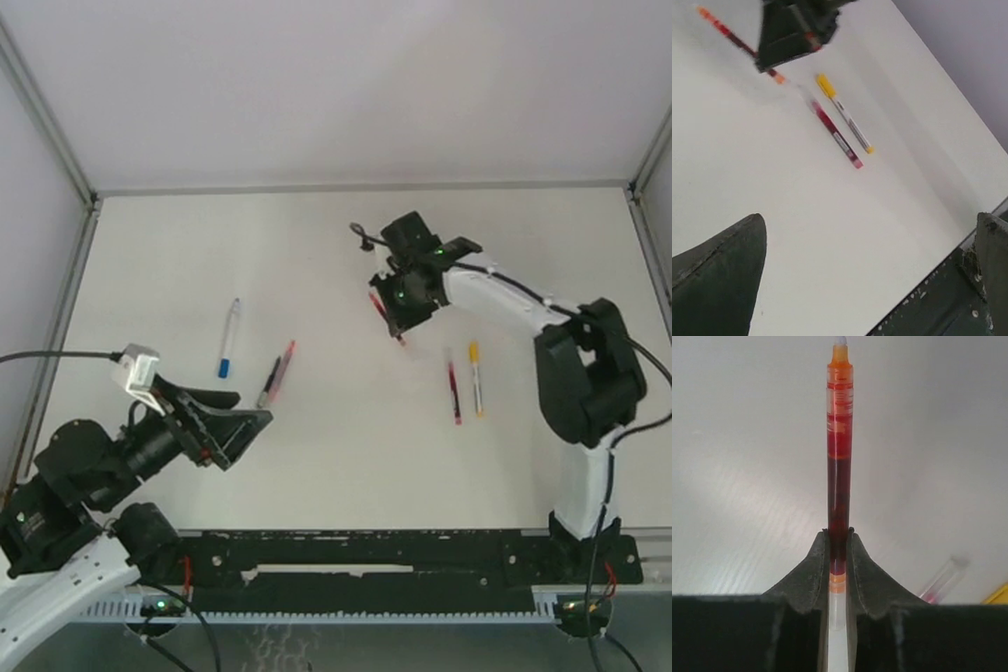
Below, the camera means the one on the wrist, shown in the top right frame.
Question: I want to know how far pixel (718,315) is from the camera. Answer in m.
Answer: about 0.106m

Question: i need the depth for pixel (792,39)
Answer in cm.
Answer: about 41.8cm

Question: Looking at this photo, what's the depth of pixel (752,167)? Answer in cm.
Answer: about 46.2cm

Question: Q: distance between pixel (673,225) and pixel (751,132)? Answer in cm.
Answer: about 14.9cm

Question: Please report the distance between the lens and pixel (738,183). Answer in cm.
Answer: about 44.2cm

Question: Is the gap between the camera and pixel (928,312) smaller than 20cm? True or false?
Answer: false

